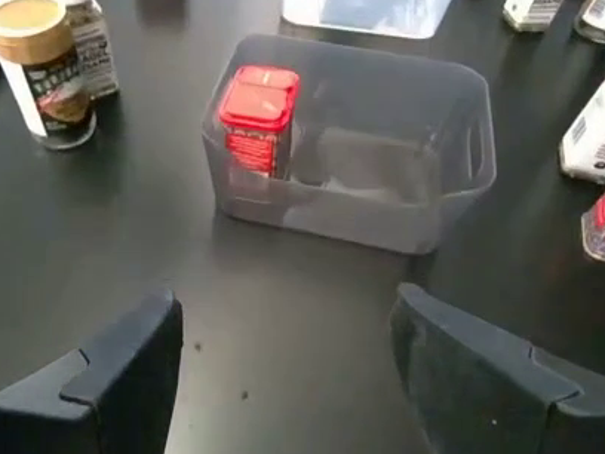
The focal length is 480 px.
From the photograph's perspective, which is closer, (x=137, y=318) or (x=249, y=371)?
(x=137, y=318)

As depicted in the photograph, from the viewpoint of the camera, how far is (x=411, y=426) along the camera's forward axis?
30.3 cm

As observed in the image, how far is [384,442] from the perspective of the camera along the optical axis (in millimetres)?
295

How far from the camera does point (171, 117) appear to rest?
0.447 m

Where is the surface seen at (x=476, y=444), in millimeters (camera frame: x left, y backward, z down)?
(-26, -77, 33)

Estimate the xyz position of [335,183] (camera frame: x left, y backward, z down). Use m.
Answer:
(-0.027, -0.417, -0.037)

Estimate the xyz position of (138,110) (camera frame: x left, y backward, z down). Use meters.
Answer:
(0.159, -0.449, -0.113)

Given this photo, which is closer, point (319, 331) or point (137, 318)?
point (137, 318)

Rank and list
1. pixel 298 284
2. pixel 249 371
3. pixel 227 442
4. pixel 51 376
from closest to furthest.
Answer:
pixel 51 376 < pixel 227 442 < pixel 249 371 < pixel 298 284

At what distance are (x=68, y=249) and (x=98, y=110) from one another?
163 mm

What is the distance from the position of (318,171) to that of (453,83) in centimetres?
12.7

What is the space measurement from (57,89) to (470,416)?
38.7 centimetres

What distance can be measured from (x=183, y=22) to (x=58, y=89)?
23.0 cm

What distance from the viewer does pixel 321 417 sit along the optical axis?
29.9 cm

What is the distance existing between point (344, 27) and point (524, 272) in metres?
0.345

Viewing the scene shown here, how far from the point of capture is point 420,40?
22.35 inches

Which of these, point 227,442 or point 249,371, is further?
point 249,371

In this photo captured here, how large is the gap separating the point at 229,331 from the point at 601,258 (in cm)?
29.2

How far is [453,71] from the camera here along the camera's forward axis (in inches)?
15.47

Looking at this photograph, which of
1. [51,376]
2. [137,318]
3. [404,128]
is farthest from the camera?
[404,128]

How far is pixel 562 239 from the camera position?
0.408 m

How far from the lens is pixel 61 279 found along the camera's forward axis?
1.086ft

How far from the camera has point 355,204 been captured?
337mm
